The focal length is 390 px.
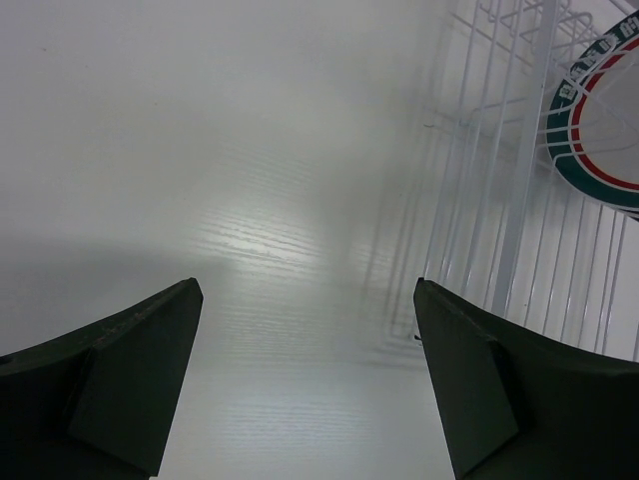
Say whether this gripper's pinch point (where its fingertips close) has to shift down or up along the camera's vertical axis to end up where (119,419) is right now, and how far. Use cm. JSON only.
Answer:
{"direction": "down", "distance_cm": 2.4}

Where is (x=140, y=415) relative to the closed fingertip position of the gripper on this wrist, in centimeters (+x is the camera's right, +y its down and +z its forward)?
(-4.1, 2.7, -4.8)

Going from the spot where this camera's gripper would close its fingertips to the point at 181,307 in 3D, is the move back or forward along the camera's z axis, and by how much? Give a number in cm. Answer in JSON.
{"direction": "back", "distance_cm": 1.9}

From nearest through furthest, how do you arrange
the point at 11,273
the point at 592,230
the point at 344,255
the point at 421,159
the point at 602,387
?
the point at 602,387
the point at 11,273
the point at 344,255
the point at 421,159
the point at 592,230

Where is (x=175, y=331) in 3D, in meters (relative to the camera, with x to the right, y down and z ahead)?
(-0.048, 0.029, 0.125)

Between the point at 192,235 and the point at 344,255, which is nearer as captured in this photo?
the point at 192,235

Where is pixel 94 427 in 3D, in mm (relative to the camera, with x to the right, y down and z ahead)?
(-48, 39, 81)

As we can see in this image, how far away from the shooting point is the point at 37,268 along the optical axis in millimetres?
225

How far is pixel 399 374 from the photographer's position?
337 millimetres

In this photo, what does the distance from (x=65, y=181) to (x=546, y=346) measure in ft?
0.84

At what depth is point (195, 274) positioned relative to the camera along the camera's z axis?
0.863 ft

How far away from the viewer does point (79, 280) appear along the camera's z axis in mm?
234

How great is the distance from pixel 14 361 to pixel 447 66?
38.2 centimetres

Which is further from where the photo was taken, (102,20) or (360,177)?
(360,177)

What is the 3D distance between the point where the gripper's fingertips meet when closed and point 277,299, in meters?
0.14

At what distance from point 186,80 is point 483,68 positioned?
28.4 centimetres

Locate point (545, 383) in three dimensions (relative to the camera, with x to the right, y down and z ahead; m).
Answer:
(0.037, 0.024, 0.064)

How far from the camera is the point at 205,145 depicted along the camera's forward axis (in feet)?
0.87

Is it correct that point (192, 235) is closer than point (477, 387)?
No

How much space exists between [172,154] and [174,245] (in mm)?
60

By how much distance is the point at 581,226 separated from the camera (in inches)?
17.58

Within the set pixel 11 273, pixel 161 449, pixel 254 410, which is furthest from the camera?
pixel 254 410

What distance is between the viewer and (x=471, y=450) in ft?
0.32

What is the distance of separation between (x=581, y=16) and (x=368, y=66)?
1.012 ft

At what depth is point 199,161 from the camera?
0.27 meters

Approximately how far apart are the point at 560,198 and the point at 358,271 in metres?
0.27

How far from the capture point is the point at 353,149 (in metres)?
0.32
